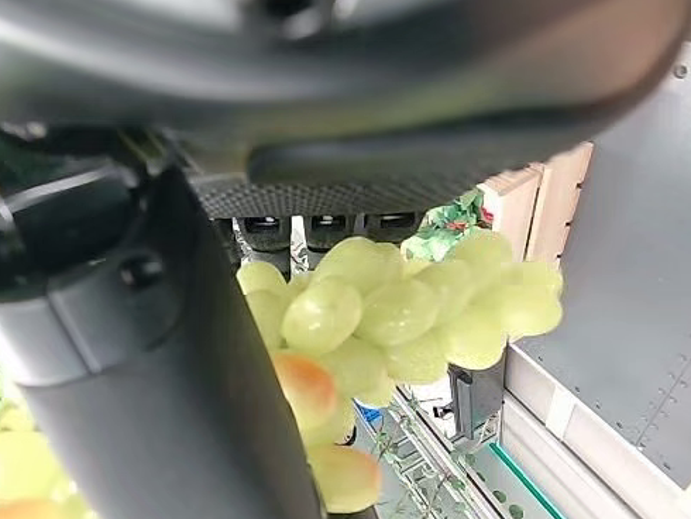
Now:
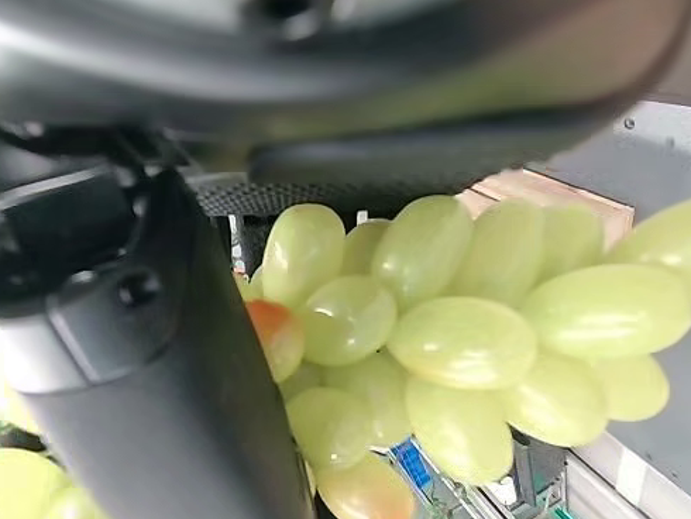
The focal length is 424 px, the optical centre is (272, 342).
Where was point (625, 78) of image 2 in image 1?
on the gripper
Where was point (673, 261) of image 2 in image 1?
hidden
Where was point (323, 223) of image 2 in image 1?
moved
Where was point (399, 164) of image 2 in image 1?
on the gripper
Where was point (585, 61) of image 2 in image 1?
on the gripper
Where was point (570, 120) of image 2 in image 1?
on the gripper
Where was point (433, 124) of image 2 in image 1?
on the gripper
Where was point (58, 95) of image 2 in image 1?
on the gripper
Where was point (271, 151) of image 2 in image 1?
on the gripper
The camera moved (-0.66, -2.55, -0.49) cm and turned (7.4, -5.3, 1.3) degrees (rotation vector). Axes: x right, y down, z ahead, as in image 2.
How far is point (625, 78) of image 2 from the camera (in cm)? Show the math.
Match in image 1: it moves with the camera, so can't triangulate
Depth by eye ~ 5.3 cm
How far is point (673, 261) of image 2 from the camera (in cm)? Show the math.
Match in image 1: hidden, so can't triangulate
Depth by eye ~ 10.4 cm
